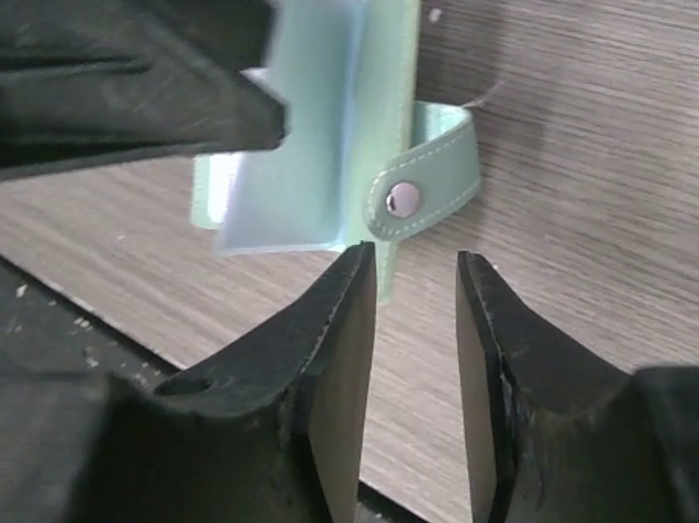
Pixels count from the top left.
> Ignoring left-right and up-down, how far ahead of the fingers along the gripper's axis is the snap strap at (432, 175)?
Roughly 0.047 meters.
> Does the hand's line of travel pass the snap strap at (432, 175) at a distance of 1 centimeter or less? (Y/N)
N.
